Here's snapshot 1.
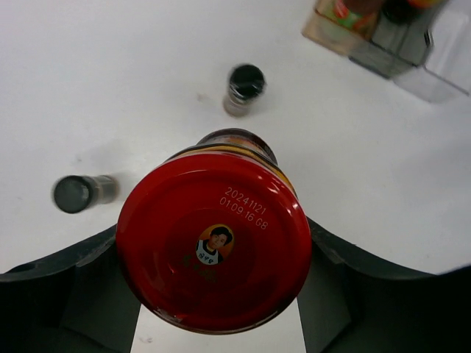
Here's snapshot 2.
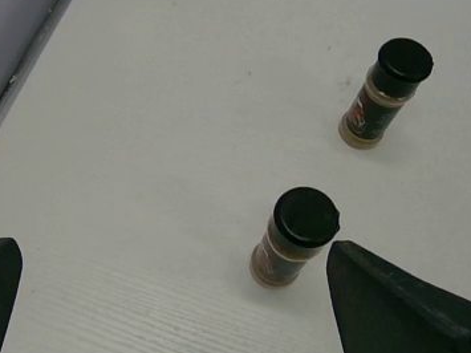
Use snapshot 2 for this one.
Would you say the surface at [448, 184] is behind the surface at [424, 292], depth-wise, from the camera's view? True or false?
True
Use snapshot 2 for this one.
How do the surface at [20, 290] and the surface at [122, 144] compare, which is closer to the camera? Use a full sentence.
Looking at the surface at [20, 290] and the surface at [122, 144], what sits nearer the lens is the surface at [20, 290].
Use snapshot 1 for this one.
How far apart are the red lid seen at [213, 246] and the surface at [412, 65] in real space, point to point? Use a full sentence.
The direct distance between the red lid seen at [213, 246] and the surface at [412, 65] works out to 17in.
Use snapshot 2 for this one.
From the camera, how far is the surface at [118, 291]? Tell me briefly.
The surface at [118, 291] sits 15in from the camera.
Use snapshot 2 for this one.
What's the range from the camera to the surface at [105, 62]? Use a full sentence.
The distance from the camera to the surface at [105, 62] is 19in.
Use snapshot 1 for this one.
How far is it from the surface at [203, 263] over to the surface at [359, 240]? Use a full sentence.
Measured point to point, the surface at [203, 263] and the surface at [359, 240] are 16in apart.
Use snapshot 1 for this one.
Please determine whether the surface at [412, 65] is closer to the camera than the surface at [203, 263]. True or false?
False
